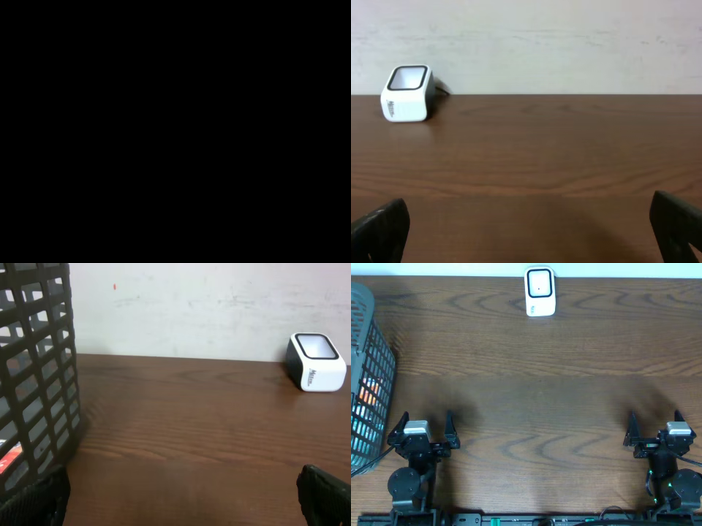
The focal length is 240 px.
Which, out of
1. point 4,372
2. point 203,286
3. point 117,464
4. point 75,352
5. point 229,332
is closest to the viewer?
point 4,372

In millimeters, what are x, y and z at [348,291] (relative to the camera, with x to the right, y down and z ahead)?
(376, -224, 502)

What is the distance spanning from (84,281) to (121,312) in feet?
0.342

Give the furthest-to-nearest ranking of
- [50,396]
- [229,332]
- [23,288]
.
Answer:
1. [229,332]
2. [50,396]
3. [23,288]

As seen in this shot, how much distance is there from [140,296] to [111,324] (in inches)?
4.04

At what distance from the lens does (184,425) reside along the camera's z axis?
384 millimetres

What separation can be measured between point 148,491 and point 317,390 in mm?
391

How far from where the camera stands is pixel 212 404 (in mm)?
433

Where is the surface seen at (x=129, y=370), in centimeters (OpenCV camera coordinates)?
(-10.7, -5.7, 55.5)

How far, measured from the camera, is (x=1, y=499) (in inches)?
2.74

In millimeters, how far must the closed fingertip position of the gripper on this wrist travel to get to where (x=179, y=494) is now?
201

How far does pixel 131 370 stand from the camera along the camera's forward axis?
0.555 m

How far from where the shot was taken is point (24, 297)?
0.646ft

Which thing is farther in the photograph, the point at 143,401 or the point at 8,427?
the point at 143,401

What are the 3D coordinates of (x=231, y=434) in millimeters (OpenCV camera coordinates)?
(87, 62, 367)

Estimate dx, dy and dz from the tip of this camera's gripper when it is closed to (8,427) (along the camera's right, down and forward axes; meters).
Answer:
(-0.131, -0.008, 0.090)

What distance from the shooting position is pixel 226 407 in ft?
1.406

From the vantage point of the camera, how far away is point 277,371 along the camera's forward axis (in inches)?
21.71

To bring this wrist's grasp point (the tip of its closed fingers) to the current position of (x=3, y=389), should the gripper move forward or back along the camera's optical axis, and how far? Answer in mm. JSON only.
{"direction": "forward", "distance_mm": 79}

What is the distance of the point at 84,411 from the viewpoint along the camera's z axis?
1.365 ft

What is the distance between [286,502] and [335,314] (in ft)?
1.533

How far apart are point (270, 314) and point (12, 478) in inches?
21.85

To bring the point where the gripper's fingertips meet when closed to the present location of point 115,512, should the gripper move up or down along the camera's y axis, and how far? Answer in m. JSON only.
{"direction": "down", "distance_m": 0.095}

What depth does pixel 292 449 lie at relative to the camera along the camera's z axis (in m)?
0.338

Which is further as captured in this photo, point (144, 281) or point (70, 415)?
point (144, 281)

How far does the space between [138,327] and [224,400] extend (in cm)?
29.3

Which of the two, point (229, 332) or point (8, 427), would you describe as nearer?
point (8, 427)
